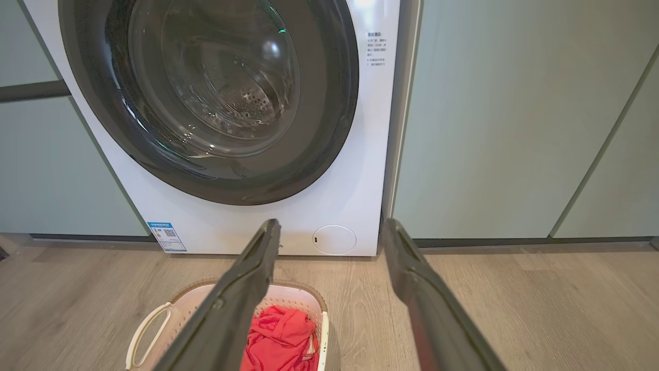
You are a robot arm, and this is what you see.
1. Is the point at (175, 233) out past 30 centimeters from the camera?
yes
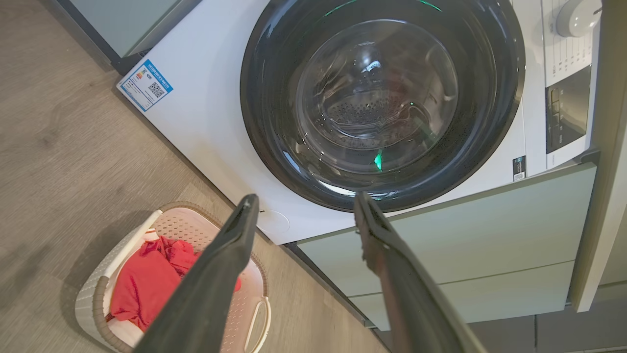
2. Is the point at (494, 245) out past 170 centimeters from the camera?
no
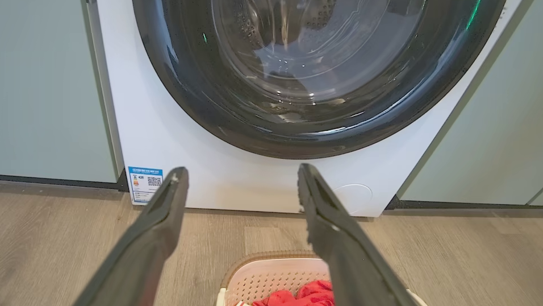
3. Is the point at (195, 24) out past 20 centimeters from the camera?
yes
